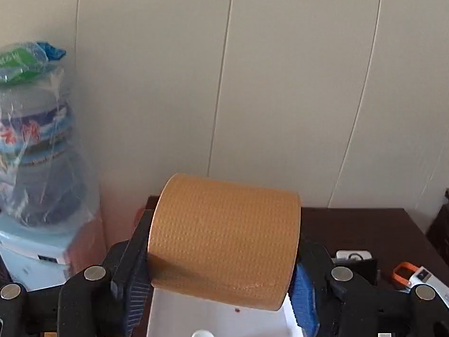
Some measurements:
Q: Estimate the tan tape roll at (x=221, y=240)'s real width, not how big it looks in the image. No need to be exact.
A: Probably around 5 cm.
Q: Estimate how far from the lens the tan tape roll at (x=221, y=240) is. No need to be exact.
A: 9 cm from the camera.
